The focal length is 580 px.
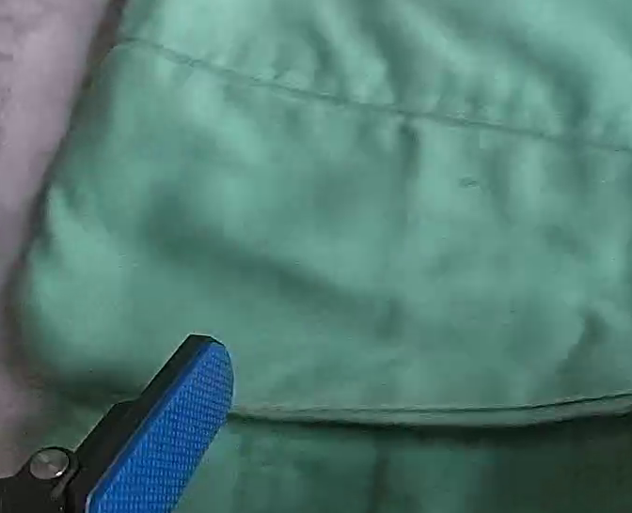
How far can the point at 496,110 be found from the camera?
0.512 ft

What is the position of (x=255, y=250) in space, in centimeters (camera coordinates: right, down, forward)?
(-1.6, -0.1, 14.7)

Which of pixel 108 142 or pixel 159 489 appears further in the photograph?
pixel 108 142

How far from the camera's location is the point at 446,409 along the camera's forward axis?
131 millimetres

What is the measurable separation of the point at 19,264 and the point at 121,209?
4.6 cm

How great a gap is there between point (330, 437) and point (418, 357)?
0.03 meters

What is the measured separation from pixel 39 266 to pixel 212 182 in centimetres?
5.7

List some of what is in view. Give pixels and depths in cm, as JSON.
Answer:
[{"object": "green jacket", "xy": [466, 134], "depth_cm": 15.4}]

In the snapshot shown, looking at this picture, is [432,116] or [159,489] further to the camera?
[432,116]

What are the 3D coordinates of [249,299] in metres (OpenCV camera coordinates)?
(-0.017, 0.011, 0.145)

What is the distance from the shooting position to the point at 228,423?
0.15 metres

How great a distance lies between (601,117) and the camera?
0.15 m

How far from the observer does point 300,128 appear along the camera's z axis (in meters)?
0.16

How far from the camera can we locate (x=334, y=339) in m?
0.14

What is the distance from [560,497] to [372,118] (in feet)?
0.37

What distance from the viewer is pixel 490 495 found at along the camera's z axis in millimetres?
132

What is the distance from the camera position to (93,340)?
146 mm
